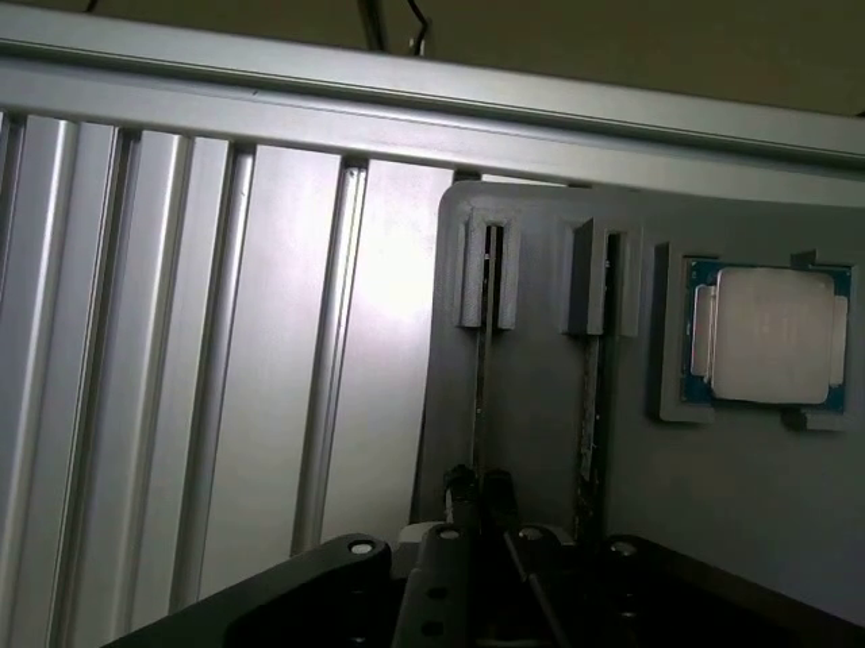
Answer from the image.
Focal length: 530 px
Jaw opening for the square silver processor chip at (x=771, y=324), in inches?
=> about 2.0 in
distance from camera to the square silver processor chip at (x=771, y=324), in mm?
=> about 170 mm
